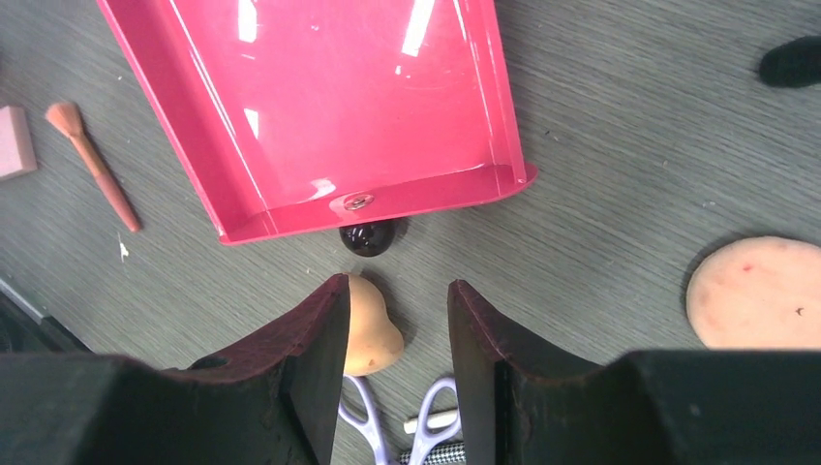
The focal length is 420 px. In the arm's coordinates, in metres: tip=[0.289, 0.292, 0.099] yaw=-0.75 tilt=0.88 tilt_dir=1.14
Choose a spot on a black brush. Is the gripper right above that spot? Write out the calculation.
Black brush: pixel (791, 62)
Going straight down, the gripper lands at: (454, 262)
Offset right in the picture ~ 0.136 m
Offset up in the picture ~ 0.084 m
Picture right, in the arm's axes = (cos(yaw), sin(yaw)) = (cos(-0.75), sin(-0.75)) = (0.732, -0.682)
Picture up, in the arm's axes = (-sin(yaw), cos(yaw)) = (0.682, 0.732)
Move = offset right * picture right + offset up * picture up = 0.136 * (0.732, -0.682) + 0.084 * (0.682, 0.732) = (0.157, -0.031) m
Goal = tip + move = (0.289, 0.292) + (0.157, -0.031) = (0.446, 0.261) m
Length of the move = sqrt(0.157**2 + (-0.031)**2) = 0.160 m
Lined up (within 0.02 m)? 0.160 >= 0.02, so no
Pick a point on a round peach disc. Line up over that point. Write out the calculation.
Round peach disc: pixel (753, 290)
Going straight down, the gripper lands at: (454, 262)
Offset right in the picture ~ 0.131 m
Offset up in the picture ~ -0.005 m
Picture right, in the arm's axes = (cos(yaw), sin(yaw)) = (cos(-0.75), sin(-0.75)) = (0.732, -0.682)
Picture up, in the arm's axes = (-sin(yaw), cos(yaw)) = (0.682, 0.732)
Move = offset right * picture right + offset up * picture up = 0.131 * (0.732, -0.682) + (-0.005) * (0.682, 0.732) = (0.092, -0.093) m
Goal = tip + move = (0.289, 0.292) + (0.092, -0.093) = (0.381, 0.199) m
Length of the move = sqrt(0.092**2 + (-0.093)**2) = 0.131 m
Already lined up (within 0.02 m)? 0.131 >= 0.02, so no
